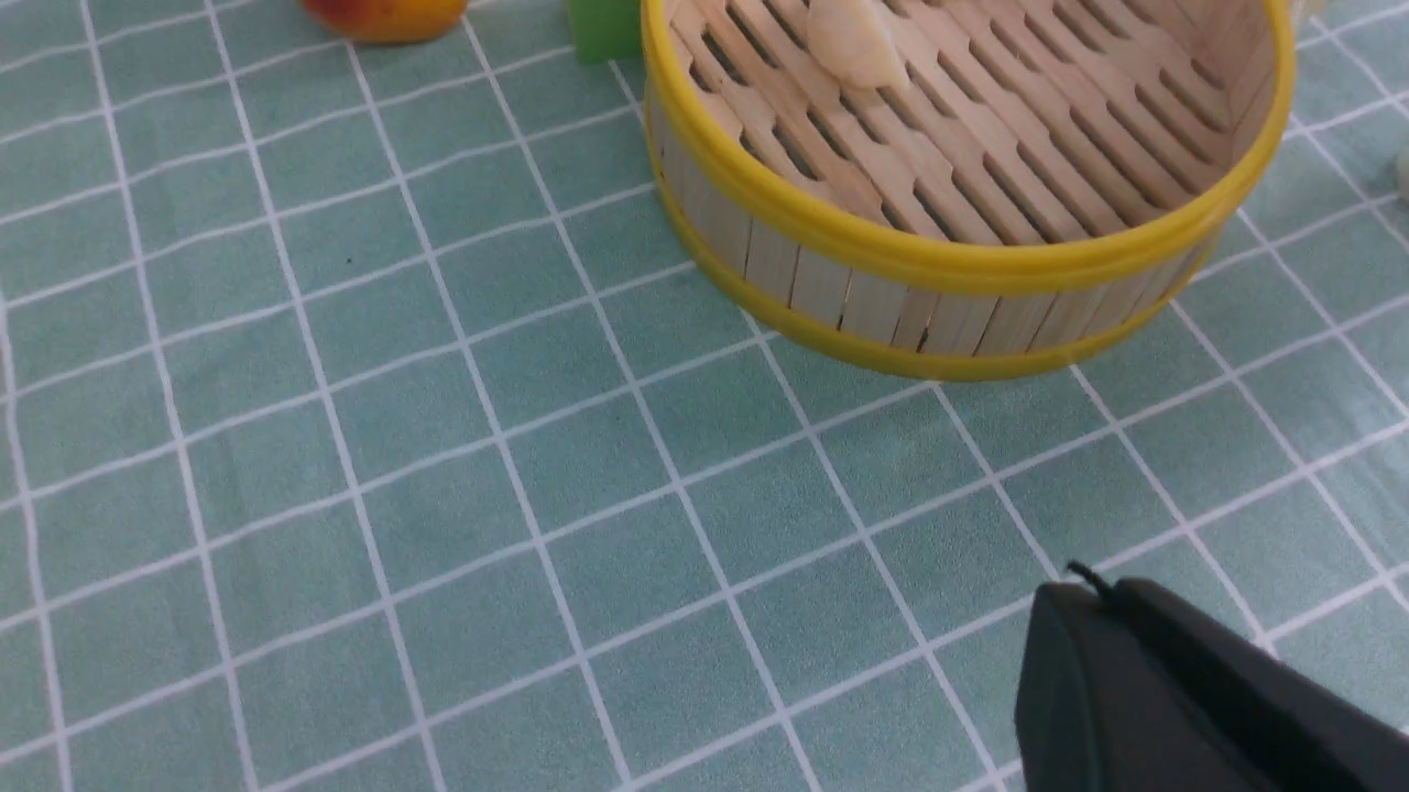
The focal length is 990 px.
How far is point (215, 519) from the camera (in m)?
0.318
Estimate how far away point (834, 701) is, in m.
0.294
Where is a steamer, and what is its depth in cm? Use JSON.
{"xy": [969, 259], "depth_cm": 29.1}
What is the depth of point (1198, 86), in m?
0.374
